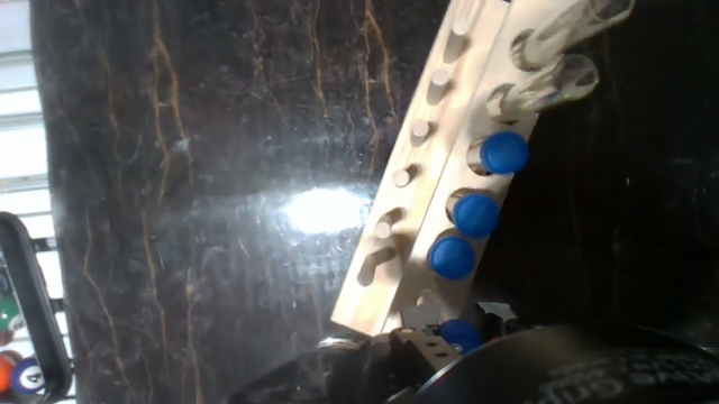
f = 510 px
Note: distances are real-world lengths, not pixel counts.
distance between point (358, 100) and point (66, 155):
20.9 cm
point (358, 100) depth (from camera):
34.8 cm
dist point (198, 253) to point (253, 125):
9.7 cm
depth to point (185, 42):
35.2 cm
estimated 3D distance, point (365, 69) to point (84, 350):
28.1 cm
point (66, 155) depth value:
35.9 cm
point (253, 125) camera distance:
35.2 cm
